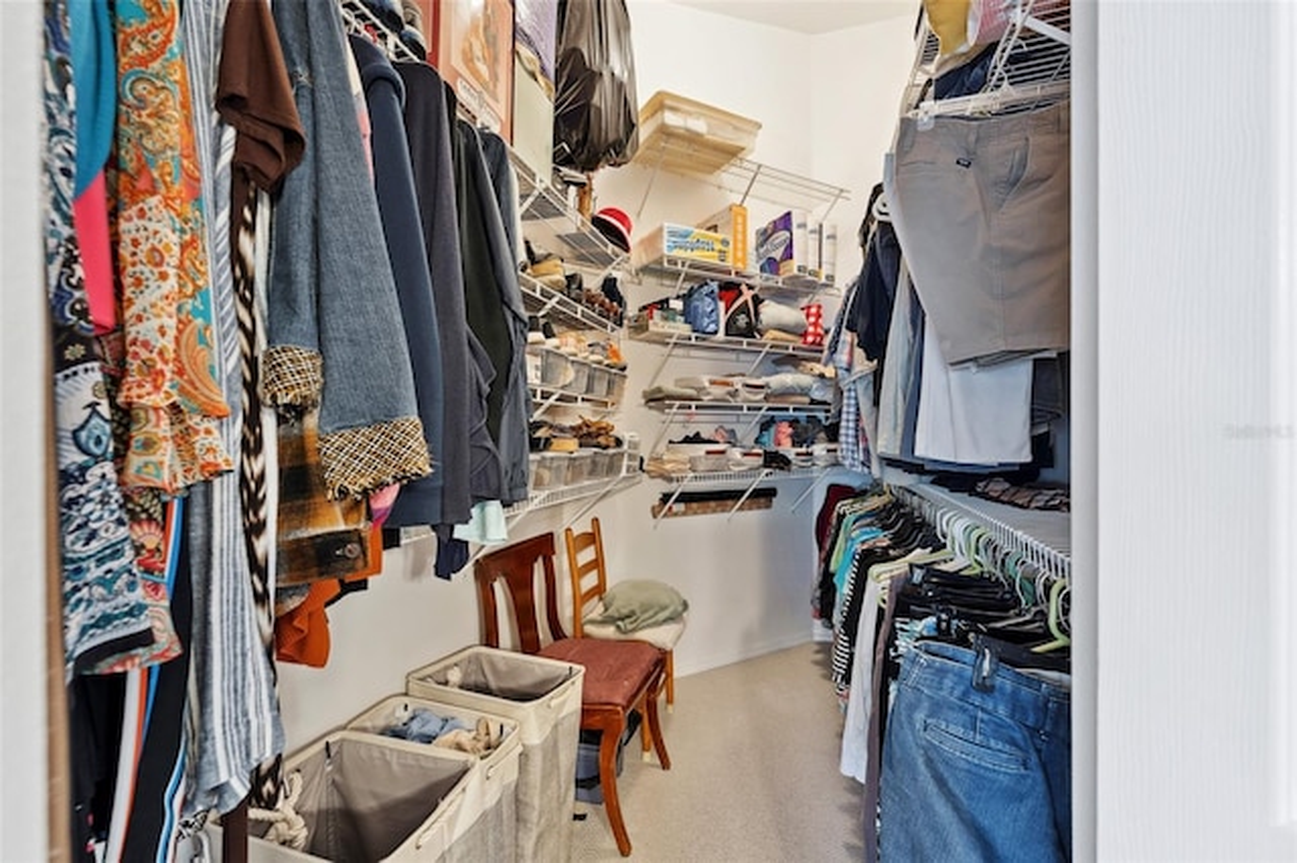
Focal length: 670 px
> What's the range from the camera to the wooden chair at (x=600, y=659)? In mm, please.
Maybe 2116 millimetres.
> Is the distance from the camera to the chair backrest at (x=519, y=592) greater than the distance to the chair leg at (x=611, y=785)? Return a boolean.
True
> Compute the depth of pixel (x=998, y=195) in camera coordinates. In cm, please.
Roughly 130 centimetres.
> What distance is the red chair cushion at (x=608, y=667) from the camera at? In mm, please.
Somewhere near 2069 millimetres.
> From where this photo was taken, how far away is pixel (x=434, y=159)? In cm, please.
117 centimetres or so.
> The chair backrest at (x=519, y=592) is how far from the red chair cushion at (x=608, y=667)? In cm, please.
Best guess: 38 centimetres.
